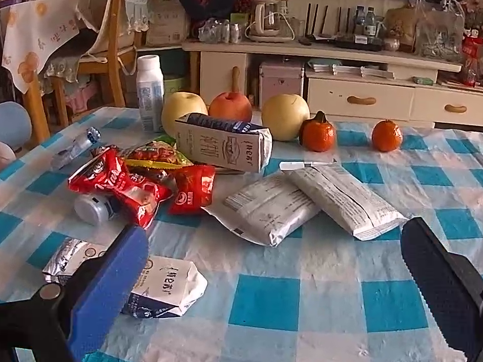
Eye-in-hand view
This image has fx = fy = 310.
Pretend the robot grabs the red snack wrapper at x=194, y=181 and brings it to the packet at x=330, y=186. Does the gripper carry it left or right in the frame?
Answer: right
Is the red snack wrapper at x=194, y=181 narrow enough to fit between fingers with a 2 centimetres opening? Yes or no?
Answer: no
